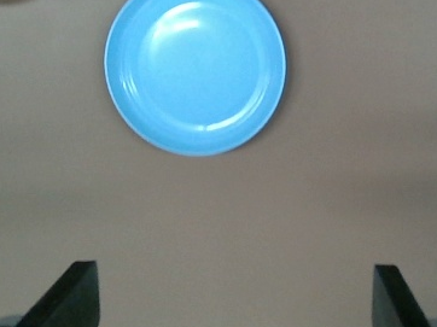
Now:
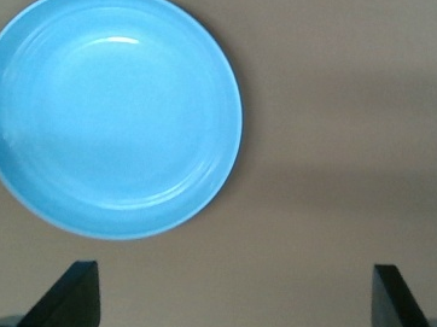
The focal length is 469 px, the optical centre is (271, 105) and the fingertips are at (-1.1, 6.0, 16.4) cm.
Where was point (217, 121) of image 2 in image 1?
[267, 62]
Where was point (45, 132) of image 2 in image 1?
[148, 84]
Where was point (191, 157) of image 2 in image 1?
[250, 92]
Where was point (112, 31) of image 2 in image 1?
[189, 7]
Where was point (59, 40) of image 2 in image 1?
[154, 17]
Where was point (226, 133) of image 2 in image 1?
[275, 71]
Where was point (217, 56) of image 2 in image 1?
[263, 14]
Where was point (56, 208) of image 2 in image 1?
[158, 136]
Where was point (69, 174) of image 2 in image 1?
[166, 113]
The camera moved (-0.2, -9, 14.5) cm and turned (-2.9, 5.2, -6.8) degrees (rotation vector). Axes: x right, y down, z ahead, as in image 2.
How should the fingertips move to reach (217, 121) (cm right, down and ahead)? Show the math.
Same point in image 1: (267, 62)
Lens distortion: small
Without the rotation = (267, 62) rotated by (2.9, -5.2, 6.8) degrees = (231, 35)
Disparity in y = 35 - 121 = -86 px
Pixels from centre = 35 - 105 = -70 px
Depth = (focal length * move down - pixels from centre * move ahead) / disparity = (469 * (-9) - (-70) * 14.5) / (-86) = (-4221 - (-1015)) / (-86) = -3206 / (-86) = 37.3 cm
Right of the camera = (x - centre x) * depth / focal length = (217 - 271) * 37.3 / 469 = -4.3 cm
Down from the camera = (y - centre y) * depth / focal length = (121 - 105) * 37.3 / 469 = 1.3 cm
Offset = (right, down, depth) - fingertips = (-4.3, 1.3, 37.3) - (-1.1, 6.0, 16.4) = (-3.2, -4.7, 20.9) cm
Would the fingertips close on that exact spot? no
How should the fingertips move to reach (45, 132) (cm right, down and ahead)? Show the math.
Same point in image 1: (148, 84)
Lens distortion: small
Without the rotation = (148, 84) rotated by (2.9, -5.2, 6.8) degrees = (106, 42)
Disparity in y = 42 - 132 = -90 px
Pixels from centre = 42 - 105 = -63 px
Depth = (focal length * move down - pixels from centre * move ahead) / disparity = (469 * (-9) - (-63) * 14.5) / (-90) = (-4221 - (-913.5)) / (-90) = -3307.5 / (-90) = 36.8 cm
Right of the camera ~ -17.9 cm
Down from the camera ~ 2.1 cm
Offset = (right, down, depth) - fingertips = (-17.9, 2.1, 36.8) - (-1.1, 6.0, 16.4) = (-16.8, -3.9, 20.4) cm
Would the fingertips close on that exact spot? no
